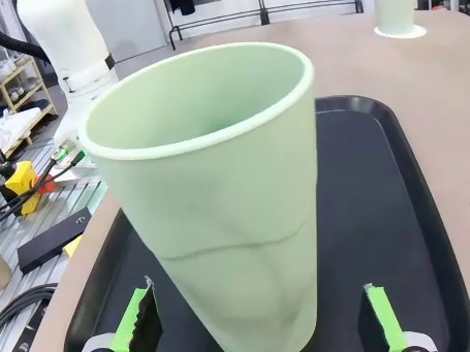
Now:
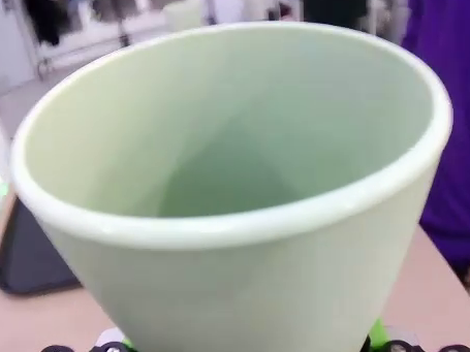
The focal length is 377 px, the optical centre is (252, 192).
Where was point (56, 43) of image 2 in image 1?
[191, 12]
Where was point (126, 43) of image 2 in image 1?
[266, 19]
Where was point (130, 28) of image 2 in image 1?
[270, 3]
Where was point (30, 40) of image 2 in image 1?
[163, 7]
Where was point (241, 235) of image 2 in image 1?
moved
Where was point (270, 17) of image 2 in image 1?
[420, 6]
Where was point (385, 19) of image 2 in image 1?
out of view
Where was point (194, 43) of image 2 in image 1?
moved
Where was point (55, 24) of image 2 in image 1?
out of view
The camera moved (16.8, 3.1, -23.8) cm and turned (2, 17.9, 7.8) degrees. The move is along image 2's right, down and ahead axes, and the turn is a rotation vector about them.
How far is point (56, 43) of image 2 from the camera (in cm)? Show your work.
Same point in image 1: (191, 12)
Lens distortion: too large to triangulate
Estimated depth ≈ 342.9 cm
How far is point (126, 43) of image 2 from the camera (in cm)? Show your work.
Same point in image 1: (266, 19)
Lens distortion: too large to triangulate
Estimated depth ≈ 374.6 cm
